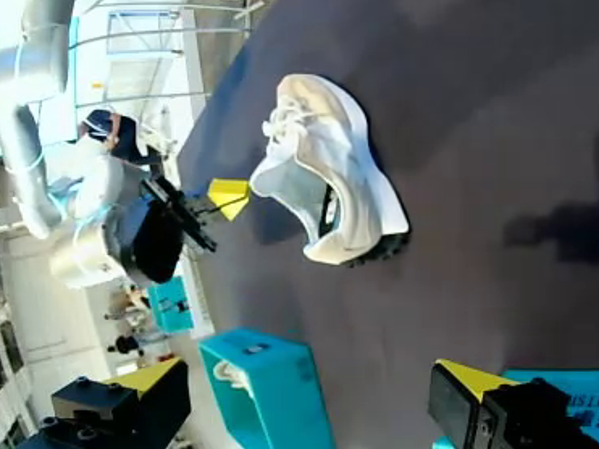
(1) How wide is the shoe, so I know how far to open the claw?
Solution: 14.6 cm.
